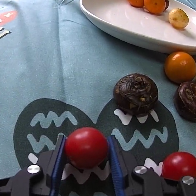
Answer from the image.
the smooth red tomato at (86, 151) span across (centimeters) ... 3.0
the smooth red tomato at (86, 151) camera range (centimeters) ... 10.0
